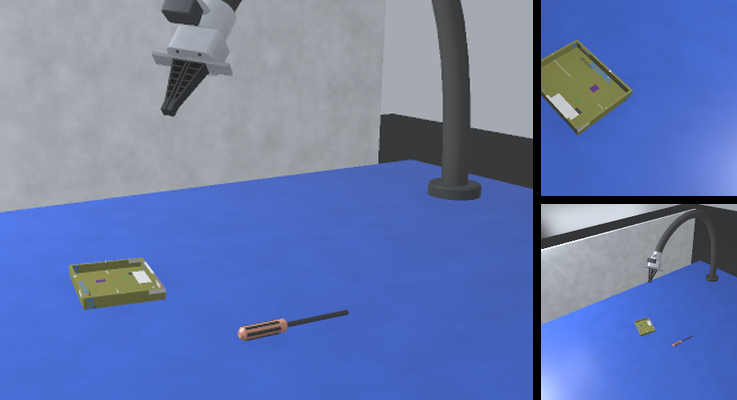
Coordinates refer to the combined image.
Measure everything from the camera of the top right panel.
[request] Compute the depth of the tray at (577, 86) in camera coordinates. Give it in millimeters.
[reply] 348mm.
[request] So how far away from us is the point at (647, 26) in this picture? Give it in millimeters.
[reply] I'd say 434mm.
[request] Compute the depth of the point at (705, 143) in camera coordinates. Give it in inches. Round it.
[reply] Looks like 13in.
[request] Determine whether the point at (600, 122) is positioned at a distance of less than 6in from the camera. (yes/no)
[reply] No
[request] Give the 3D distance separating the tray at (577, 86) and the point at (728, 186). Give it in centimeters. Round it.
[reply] 21cm or so.
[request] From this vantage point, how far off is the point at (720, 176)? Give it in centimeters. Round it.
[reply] 31cm from the camera.
